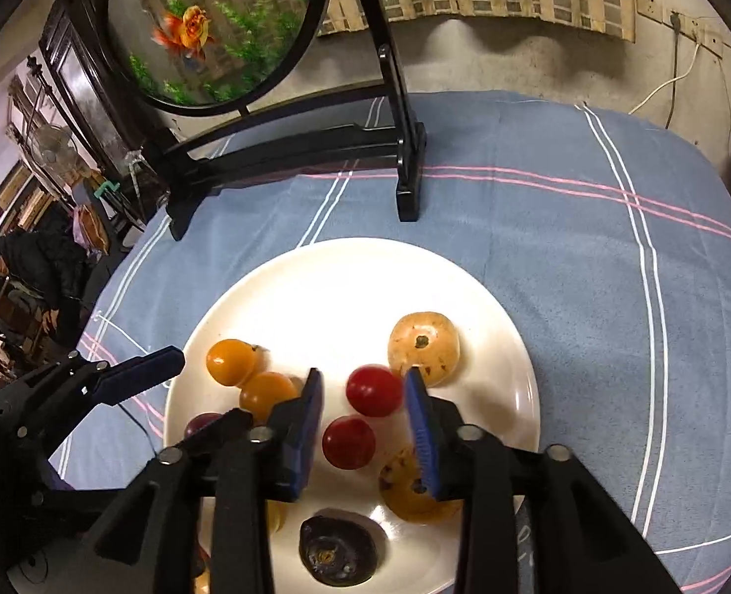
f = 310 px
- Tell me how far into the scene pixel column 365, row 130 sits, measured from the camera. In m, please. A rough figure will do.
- Depth: 0.27m.
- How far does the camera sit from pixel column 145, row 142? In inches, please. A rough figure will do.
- It's 12in away.
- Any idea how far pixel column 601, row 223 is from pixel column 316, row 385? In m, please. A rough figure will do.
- Roughly 0.25m in a straight line.
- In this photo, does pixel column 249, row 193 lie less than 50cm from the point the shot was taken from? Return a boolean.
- True
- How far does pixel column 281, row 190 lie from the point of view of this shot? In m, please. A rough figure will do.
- Maybe 0.34m.
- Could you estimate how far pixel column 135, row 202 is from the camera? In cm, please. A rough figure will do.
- 128cm, roughly.
